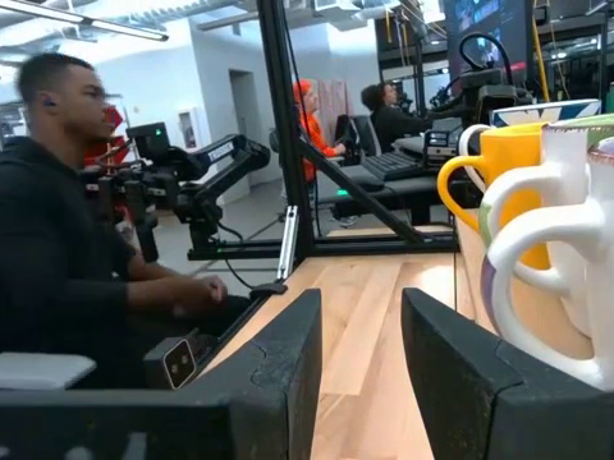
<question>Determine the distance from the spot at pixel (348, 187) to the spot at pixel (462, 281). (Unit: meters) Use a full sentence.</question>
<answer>The direct distance between the spot at pixel (348, 187) and the spot at pixel (462, 281) works out to 0.271 meters.</answer>
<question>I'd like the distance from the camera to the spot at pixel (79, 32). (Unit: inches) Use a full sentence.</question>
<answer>The z-distance from the camera to the spot at pixel (79, 32) is 199.3 inches.</answer>
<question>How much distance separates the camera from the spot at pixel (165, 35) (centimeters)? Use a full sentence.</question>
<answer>The z-distance from the camera to the spot at pixel (165, 35) is 515.5 centimeters.</answer>
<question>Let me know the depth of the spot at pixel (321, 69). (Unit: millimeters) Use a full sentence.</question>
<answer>The spot at pixel (321, 69) sits 5407 millimeters from the camera.</answer>
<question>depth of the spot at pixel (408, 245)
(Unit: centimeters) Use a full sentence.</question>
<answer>In camera coordinates, the spot at pixel (408, 245) has a depth of 77.8 centimeters.</answer>
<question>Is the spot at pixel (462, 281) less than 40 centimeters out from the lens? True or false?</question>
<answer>False.</answer>
